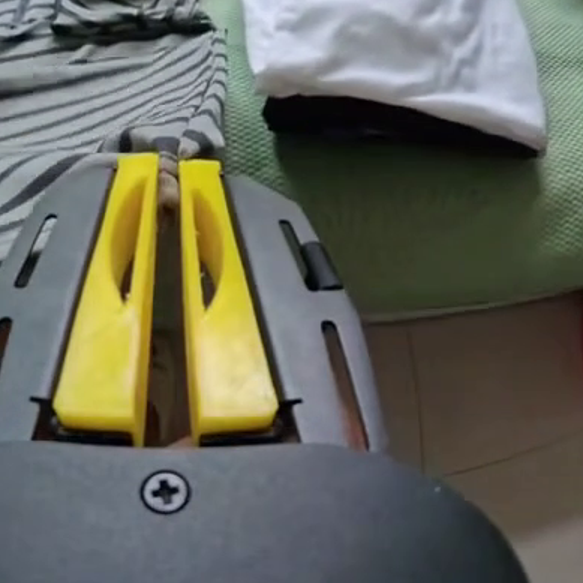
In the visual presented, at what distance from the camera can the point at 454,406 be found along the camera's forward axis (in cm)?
78.9

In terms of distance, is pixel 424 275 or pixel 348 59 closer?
pixel 348 59

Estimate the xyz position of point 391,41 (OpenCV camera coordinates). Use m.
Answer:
(0.082, -0.174, 0.269)

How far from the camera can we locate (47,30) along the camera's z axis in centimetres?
37.8

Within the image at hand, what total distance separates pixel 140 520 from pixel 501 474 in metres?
0.89

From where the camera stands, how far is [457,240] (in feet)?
1.25

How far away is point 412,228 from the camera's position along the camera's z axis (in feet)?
1.22

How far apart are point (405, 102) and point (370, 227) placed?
11.8 cm

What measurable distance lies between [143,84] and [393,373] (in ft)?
2.15

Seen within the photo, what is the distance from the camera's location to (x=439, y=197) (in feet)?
1.22

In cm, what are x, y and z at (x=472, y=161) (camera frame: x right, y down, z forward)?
(17.7, -11.2, 37.6)

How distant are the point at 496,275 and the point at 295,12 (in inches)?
11.98

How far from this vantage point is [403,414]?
775 mm

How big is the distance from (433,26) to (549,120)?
0.21 metres

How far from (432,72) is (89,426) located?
12.60 inches

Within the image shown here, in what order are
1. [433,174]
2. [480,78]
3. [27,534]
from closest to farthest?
[27,534], [480,78], [433,174]

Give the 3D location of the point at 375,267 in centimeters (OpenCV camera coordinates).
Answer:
(7.5, -1.9, 37.7)

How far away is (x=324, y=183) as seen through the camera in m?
0.36

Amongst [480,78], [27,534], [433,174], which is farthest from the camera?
[433,174]

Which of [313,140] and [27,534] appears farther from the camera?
[313,140]

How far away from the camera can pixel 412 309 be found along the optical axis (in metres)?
0.42

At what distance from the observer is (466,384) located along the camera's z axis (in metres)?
0.80

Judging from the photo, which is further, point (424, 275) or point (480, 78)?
point (424, 275)
